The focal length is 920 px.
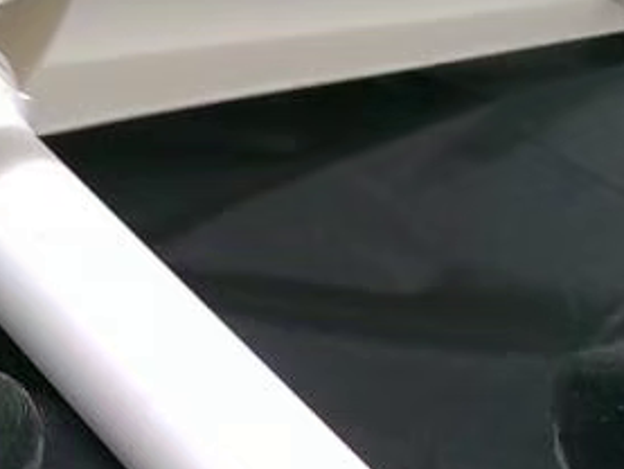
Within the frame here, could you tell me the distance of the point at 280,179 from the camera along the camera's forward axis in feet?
1.135

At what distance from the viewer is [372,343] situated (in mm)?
277

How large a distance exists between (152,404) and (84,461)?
0.033 meters

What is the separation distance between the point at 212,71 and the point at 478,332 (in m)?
0.121

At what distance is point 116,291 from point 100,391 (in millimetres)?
22

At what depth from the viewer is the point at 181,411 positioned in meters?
0.180

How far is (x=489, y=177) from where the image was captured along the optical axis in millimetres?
408

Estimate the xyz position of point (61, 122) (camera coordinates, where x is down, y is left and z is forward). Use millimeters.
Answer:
(-32, 72, 258)

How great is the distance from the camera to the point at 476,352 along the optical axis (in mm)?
290

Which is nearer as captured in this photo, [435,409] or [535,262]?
[435,409]

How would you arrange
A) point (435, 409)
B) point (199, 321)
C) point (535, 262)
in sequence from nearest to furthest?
point (199, 321), point (435, 409), point (535, 262)

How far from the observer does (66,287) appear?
0.196 m

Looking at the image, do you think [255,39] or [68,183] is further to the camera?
[255,39]

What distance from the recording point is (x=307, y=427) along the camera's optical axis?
18.4 cm

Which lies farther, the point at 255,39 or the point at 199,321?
the point at 255,39

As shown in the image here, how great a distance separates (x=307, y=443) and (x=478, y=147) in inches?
10.68

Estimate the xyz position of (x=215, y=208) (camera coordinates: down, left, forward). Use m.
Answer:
(-0.009, 0.034, 0.312)

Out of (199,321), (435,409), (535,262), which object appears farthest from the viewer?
(535,262)

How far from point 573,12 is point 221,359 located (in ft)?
1.134

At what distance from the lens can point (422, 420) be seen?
0.252 metres

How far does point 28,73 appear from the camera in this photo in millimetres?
243

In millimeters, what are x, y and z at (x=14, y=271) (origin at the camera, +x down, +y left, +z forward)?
(8, 67, 199)
